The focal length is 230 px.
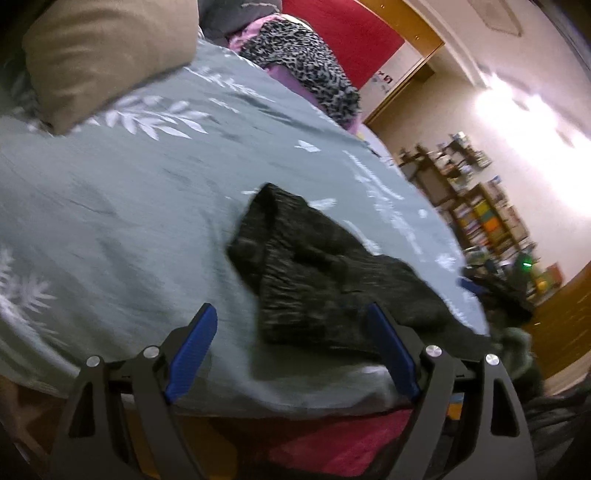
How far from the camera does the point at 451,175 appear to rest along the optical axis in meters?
2.537

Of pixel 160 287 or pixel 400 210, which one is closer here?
pixel 160 287

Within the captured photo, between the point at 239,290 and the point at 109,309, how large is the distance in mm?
97

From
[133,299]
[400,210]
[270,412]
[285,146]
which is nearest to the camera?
[133,299]

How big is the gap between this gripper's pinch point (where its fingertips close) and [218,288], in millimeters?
59

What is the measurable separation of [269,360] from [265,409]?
0.040m

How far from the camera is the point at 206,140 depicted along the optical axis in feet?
0.859

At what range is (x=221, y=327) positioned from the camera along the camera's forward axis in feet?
0.471

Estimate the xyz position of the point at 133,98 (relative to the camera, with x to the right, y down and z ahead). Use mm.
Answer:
(-218, -200, 205)

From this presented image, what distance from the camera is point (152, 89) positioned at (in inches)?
9.31

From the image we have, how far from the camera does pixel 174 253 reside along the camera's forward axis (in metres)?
0.143

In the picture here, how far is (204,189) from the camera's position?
0.204 metres

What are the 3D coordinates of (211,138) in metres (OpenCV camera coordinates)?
(-0.111, -0.144, 0.271)

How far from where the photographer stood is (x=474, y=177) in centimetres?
223.9

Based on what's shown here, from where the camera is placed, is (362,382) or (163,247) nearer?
(163,247)

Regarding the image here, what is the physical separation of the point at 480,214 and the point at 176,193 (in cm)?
298.0

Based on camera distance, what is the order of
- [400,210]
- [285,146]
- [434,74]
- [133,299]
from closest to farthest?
[133,299]
[285,146]
[400,210]
[434,74]

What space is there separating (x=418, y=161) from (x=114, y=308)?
156.23 inches

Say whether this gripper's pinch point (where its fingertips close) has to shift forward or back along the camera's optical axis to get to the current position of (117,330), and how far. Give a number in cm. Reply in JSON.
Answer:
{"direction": "back", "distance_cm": 3.7}

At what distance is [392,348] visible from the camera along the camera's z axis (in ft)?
0.274

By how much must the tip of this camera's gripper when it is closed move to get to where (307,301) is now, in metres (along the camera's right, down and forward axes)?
(0.011, 0.009, 0.040)

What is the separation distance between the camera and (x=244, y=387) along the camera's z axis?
13.0cm

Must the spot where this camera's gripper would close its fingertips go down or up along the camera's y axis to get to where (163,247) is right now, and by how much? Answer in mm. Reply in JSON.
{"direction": "up", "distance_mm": 33}

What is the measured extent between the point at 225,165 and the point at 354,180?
0.374 m

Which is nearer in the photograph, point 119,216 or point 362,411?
point 119,216

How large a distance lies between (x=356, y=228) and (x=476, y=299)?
0.924 metres

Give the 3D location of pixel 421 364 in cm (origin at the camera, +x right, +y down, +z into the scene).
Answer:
(4.9, 4.6, 6.8)
